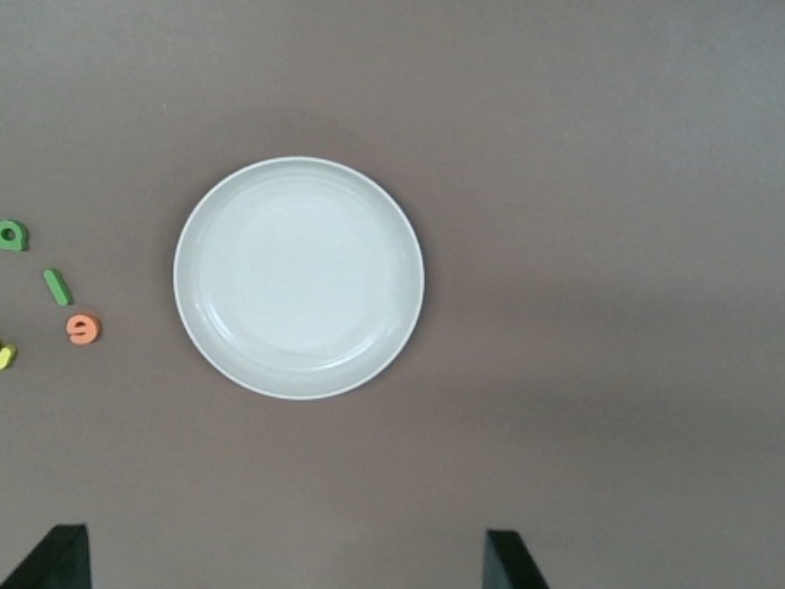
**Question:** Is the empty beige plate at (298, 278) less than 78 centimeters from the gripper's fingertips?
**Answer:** yes

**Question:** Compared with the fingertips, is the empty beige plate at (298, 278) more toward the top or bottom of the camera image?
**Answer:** top

